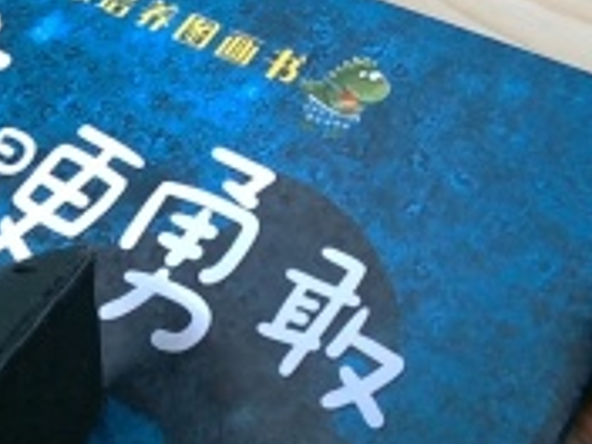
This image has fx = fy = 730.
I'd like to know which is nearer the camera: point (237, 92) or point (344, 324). Point (344, 324)
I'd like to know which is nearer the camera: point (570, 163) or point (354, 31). Point (570, 163)
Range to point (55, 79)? ~12.8 cm
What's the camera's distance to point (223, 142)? ~11.6 cm
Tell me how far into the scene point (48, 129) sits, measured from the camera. ~12.0 cm
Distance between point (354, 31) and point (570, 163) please ~4.5 cm
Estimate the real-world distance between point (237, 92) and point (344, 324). ~4.7 cm
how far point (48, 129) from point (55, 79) ~1.3 cm
